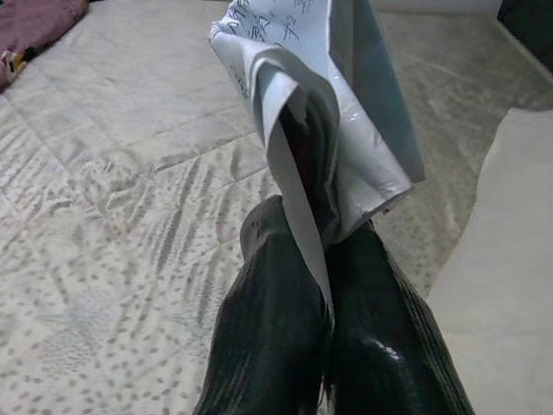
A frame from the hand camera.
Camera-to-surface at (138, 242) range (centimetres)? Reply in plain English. The depth is 54.0 cm.
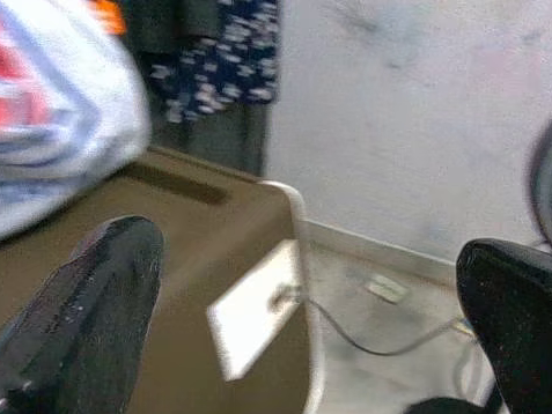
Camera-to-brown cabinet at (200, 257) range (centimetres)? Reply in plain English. The depth is 26.1 cm.
